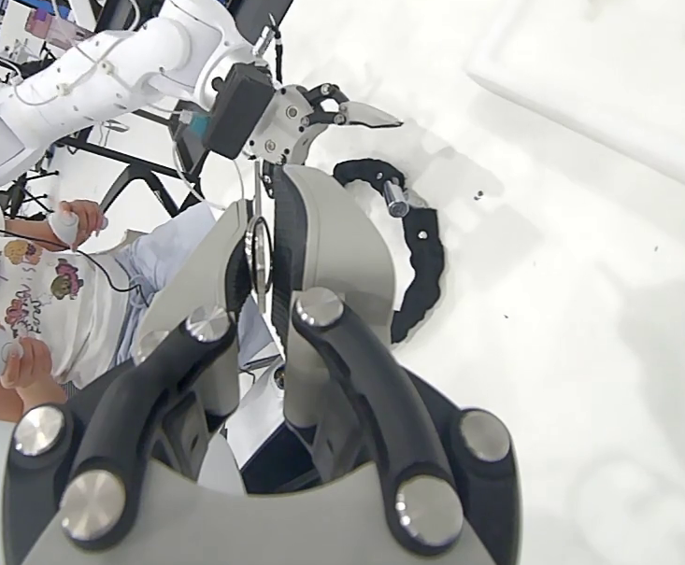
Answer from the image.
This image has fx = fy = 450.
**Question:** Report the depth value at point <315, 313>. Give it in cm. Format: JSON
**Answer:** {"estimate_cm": 9.0}

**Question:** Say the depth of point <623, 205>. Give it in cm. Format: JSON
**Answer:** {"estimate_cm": 33.3}

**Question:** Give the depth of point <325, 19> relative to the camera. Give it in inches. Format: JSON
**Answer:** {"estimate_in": 22.9}

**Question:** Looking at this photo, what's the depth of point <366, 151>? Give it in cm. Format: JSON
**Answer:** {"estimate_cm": 50.8}

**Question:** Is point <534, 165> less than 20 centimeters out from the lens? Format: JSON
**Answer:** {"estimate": false}

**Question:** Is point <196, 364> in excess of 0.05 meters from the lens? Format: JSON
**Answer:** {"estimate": true}

